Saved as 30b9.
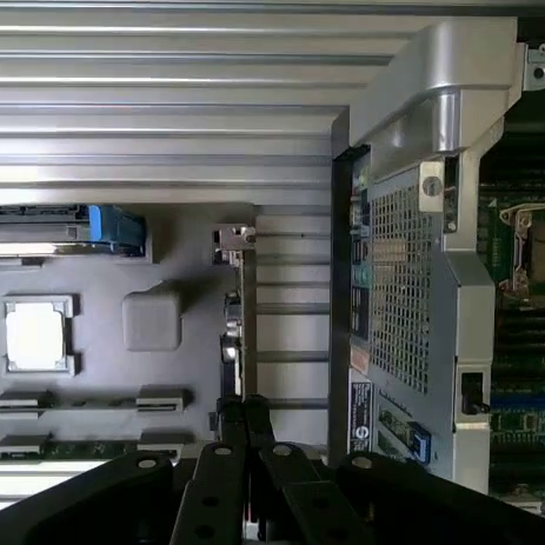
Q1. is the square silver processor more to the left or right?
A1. Left

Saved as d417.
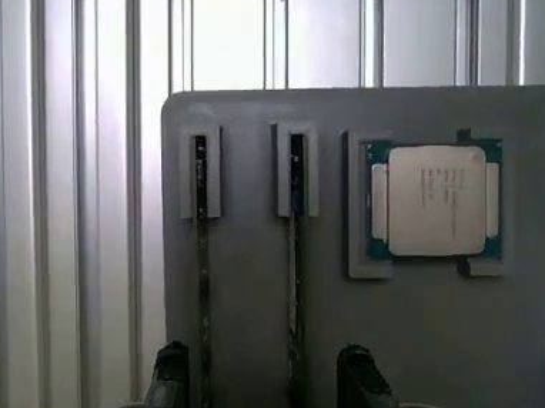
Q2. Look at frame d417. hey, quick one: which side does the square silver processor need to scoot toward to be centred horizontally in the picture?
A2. Left

